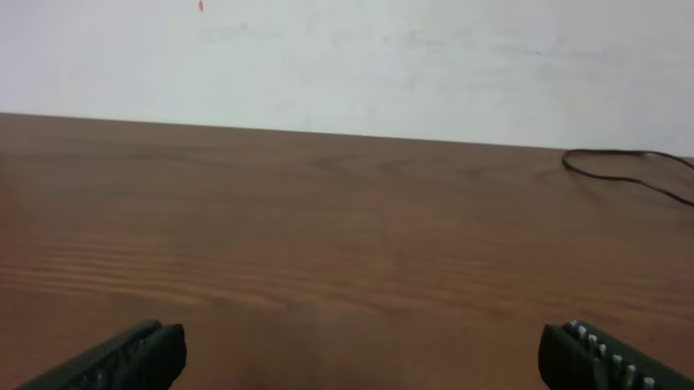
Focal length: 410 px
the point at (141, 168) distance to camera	50.0 cm
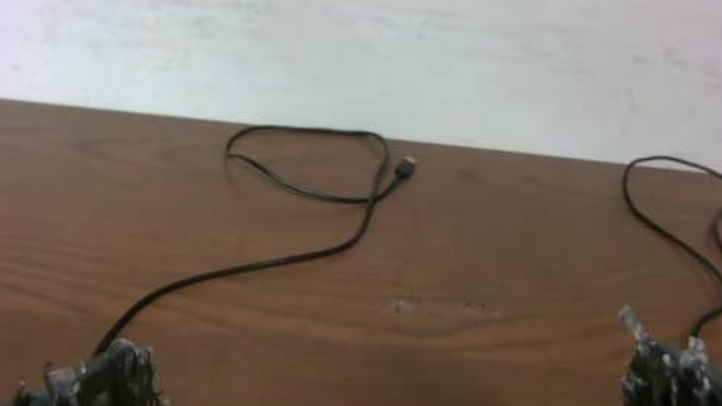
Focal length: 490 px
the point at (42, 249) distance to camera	38.3 cm
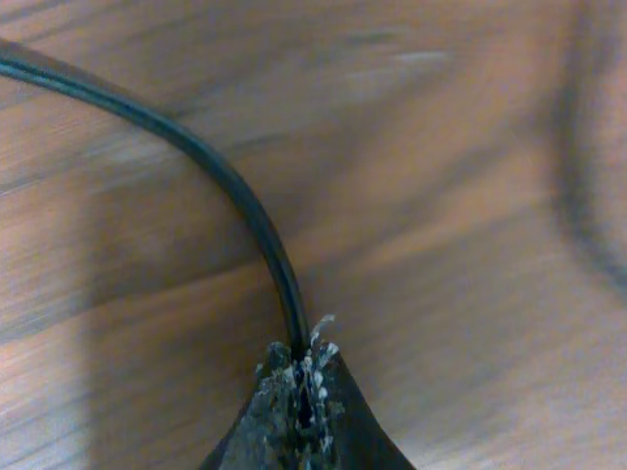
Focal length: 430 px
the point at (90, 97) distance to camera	9.2 cm
